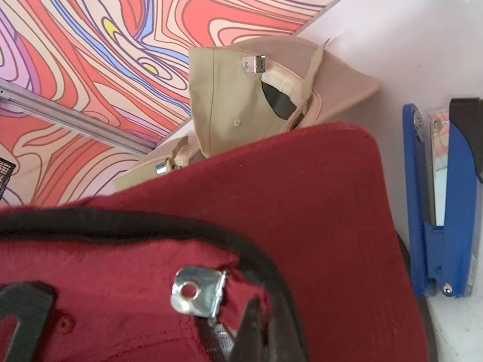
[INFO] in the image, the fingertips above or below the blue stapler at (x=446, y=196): below
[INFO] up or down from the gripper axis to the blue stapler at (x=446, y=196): down
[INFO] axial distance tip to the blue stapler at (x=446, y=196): 0.137 m
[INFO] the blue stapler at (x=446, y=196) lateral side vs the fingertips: right
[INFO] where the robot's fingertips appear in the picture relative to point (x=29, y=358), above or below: above
